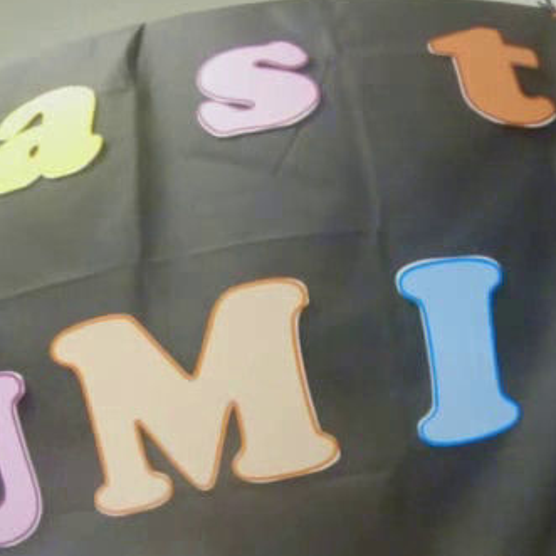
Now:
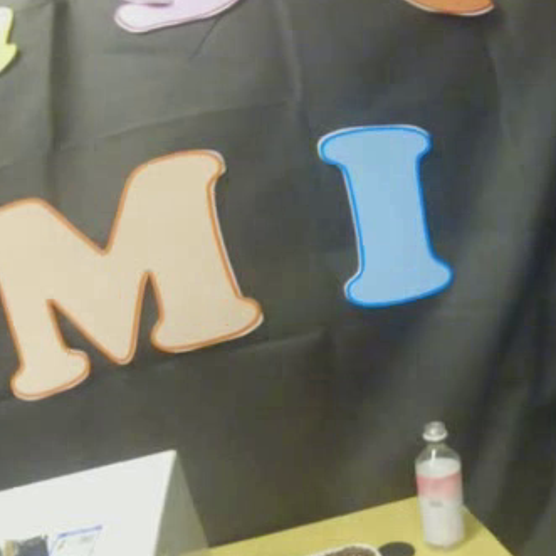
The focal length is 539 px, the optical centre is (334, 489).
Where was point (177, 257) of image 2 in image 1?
[260, 390]
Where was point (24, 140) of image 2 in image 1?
[113, 248]
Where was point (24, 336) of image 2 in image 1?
[110, 454]
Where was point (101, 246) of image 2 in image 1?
[188, 371]
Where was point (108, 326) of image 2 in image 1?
[192, 452]
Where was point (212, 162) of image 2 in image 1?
[296, 292]
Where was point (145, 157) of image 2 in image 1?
[231, 281]
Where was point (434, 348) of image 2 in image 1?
[500, 484]
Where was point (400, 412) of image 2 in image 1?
[467, 545]
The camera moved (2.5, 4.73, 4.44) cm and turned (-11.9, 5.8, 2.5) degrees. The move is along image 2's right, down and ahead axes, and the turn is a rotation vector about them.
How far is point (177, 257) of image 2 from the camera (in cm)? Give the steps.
Same point in image 1: (260, 390)
Lens distortion: too large to triangulate
Depth by eye ≈ 62.6 cm
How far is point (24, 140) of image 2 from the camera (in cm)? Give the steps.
Same point in image 1: (113, 248)
Lens distortion: too large to triangulate
Depth by eye ≈ 49.1 cm
